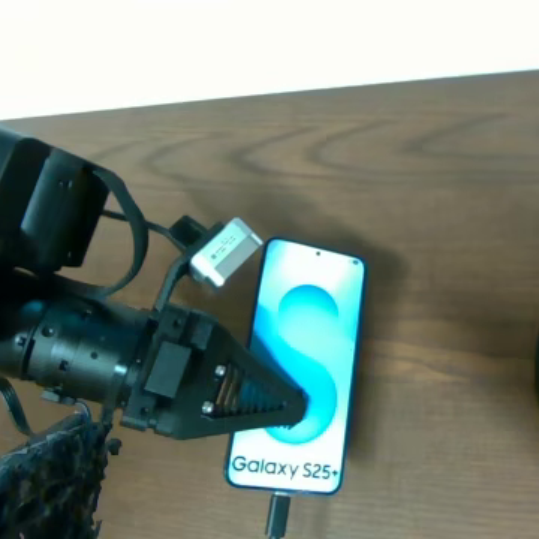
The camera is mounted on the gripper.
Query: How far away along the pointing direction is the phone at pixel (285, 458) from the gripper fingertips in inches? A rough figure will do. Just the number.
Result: 6
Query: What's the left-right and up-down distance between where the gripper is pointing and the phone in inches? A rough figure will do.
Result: 1 left; 6 down
